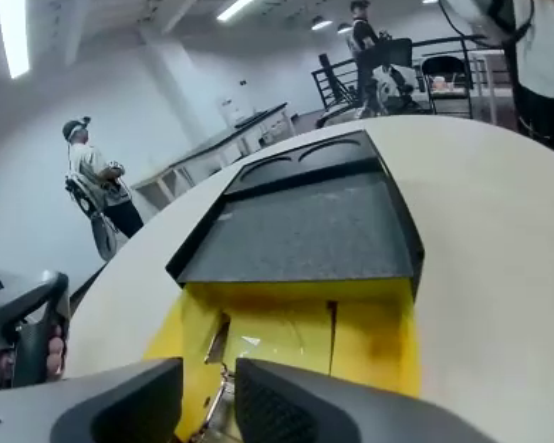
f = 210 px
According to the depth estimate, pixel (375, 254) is 143 millimeters from the camera.
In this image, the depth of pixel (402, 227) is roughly 153 millimeters.
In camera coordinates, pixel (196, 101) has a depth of 3194 millimeters.
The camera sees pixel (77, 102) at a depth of 1854 millimeters.
